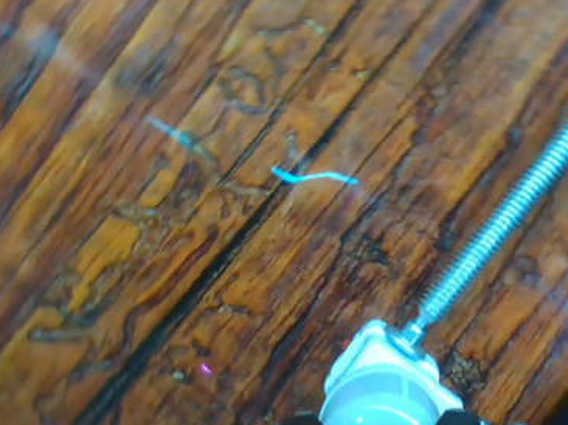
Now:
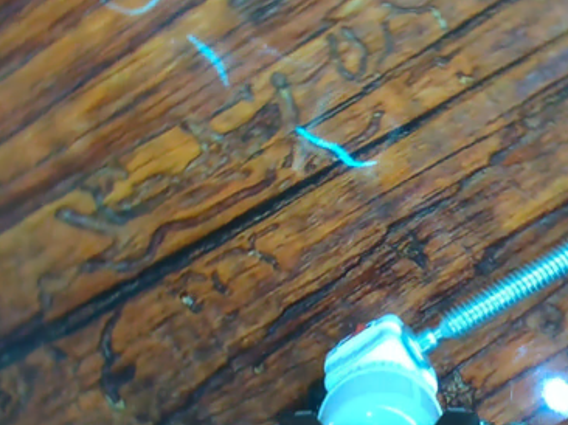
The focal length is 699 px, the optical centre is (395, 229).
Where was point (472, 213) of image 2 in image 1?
[414, 197]
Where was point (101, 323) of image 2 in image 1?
[106, 424]
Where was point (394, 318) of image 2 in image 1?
[377, 322]
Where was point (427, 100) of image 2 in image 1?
[333, 106]
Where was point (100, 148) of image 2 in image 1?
[46, 261]
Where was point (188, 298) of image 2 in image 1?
[178, 372]
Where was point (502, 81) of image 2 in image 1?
[396, 63]
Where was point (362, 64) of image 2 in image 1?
[260, 95]
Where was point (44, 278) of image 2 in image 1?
[38, 400]
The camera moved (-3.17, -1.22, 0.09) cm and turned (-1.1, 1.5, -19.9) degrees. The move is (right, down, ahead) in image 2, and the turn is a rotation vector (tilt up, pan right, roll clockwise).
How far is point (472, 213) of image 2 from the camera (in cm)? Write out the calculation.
Same point in image 1: (414, 197)
Lens distortion: small
Corrected for the turn = (414, 197) rotated by (1.1, -1.5, 19.9) degrees = (408, 189)
Disparity in x = 408 - 472 = -64 px
Pixels from centre = 408 - 395 = 13 px
Depth = (focal length · move right - pixels from centre · move ahead) / disparity = (699 · (-3.17) - 13 · 0.09) / (-64) = (-2215.83 - 1.17) / (-64) = -2217 / (-64) = 34.6 cm
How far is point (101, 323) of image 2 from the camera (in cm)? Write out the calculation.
Same point in image 1: (106, 424)
Lens distortion: small
Corrected for the turn = (106, 424) rotated by (1.1, -1.5, 19.9) degrees = (38, 298)
Disparity in x = 38 - 101 = -63 px
Pixels from centre = 38 - 395 = -357 px
Depth = (focal length · move right - pixels from centre · move ahead) / disparity = (699 · (-3.17) - (-357) · 0.09) / (-63) = (-2215.83 - (-32.13)) / (-63) = -2183.7 / (-63) = 34.7 cm
